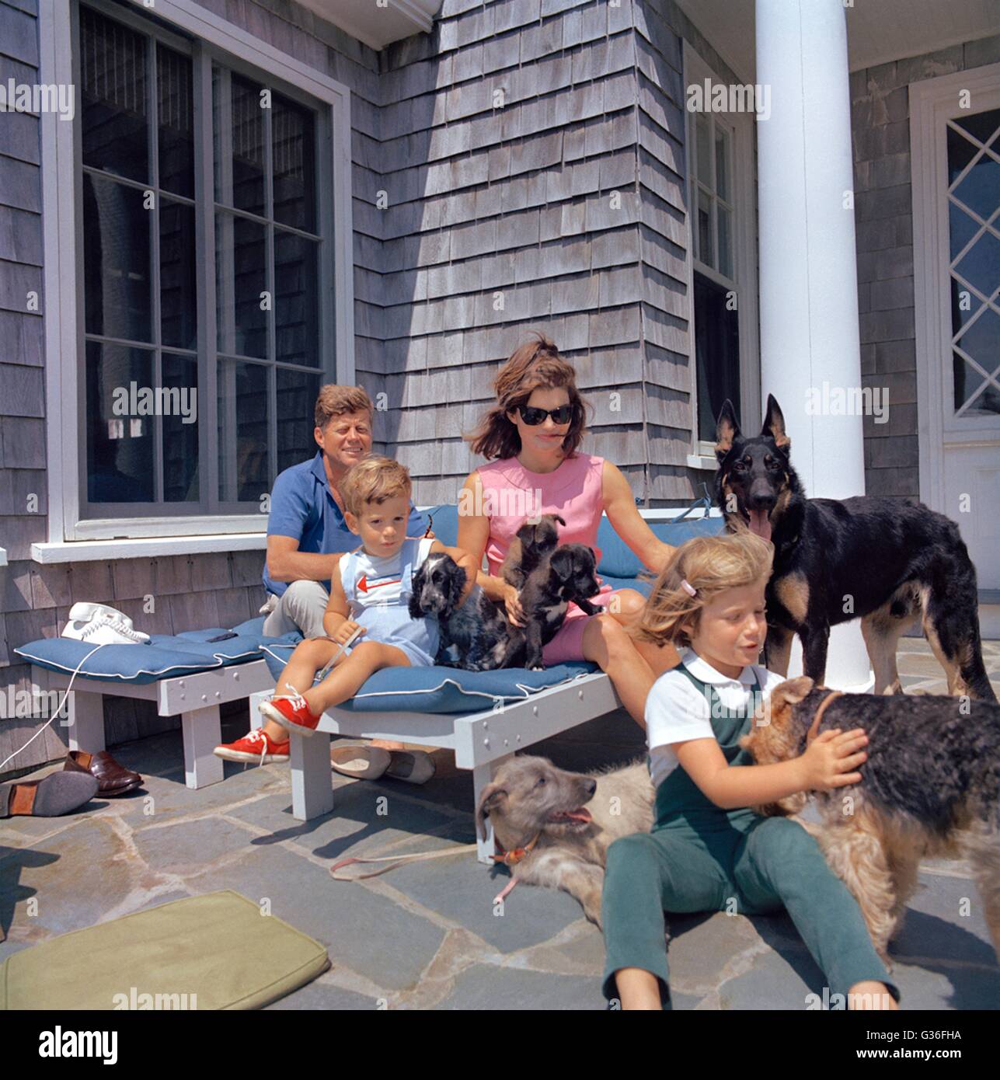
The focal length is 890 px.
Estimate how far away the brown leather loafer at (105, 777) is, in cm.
371.3
